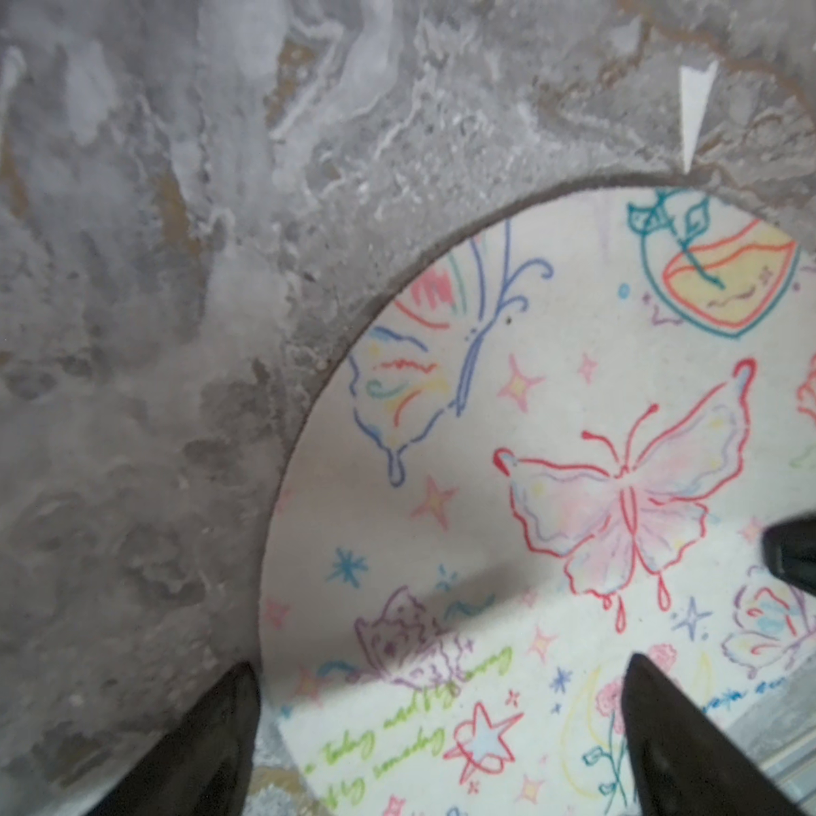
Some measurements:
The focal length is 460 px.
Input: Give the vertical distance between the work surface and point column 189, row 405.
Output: Point column 189, row 405 is 0.000 m above the work surface.
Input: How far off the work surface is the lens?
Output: The lens's height over the work surface is 0.084 m.
